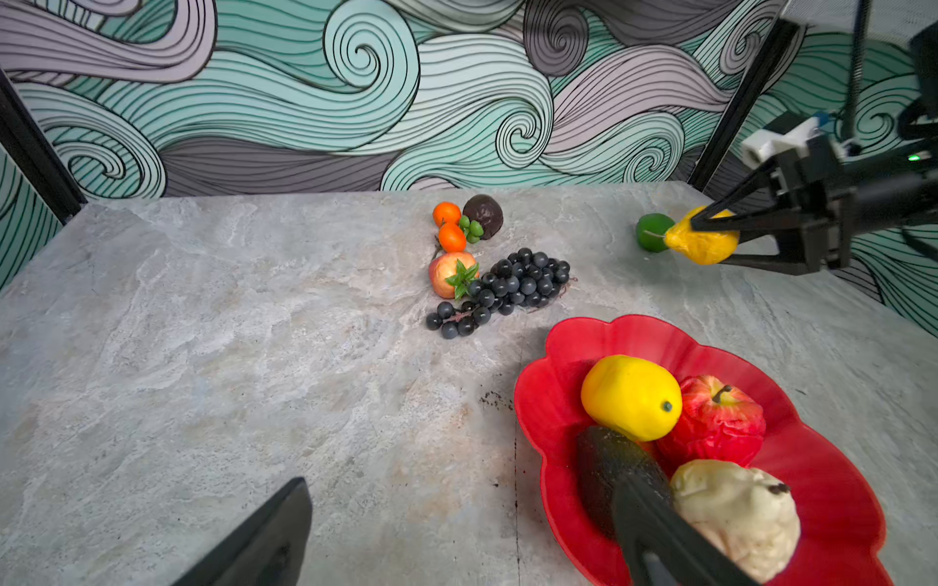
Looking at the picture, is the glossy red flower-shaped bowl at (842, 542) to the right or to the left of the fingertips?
Right
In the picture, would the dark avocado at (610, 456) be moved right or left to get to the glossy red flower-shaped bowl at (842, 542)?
Right
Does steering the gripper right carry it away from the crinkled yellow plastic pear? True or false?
False
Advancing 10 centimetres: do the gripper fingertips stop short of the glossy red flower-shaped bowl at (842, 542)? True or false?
False
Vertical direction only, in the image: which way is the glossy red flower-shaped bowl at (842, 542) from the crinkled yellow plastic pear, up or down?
Down
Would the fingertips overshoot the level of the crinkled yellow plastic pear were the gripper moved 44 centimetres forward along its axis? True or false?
True
